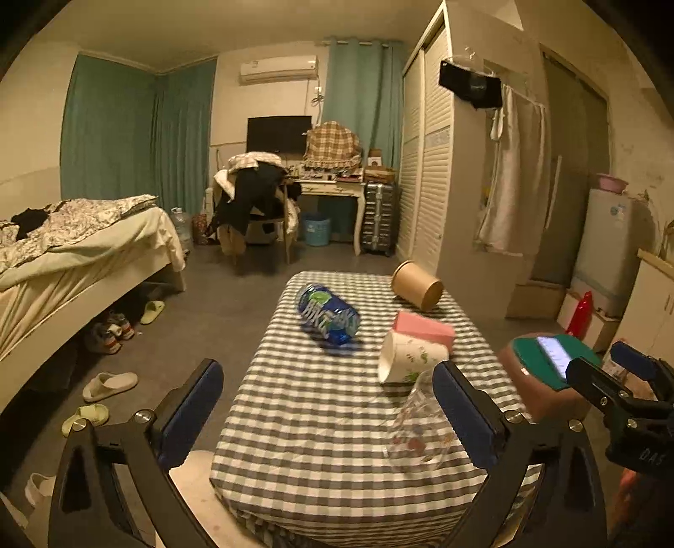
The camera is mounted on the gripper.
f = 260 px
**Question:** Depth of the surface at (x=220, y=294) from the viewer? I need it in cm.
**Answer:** 166.1 centimetres or so.

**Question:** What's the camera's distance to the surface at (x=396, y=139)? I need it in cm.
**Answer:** Around 241.1 centimetres.

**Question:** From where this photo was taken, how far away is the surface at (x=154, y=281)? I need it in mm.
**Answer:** 1639 millimetres or so.

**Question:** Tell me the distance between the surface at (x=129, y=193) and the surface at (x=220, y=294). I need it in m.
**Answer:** The distance is about 2.283 metres.

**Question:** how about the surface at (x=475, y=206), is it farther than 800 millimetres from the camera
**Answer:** Yep

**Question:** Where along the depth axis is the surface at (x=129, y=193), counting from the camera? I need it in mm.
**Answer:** It's about 2402 millimetres away.

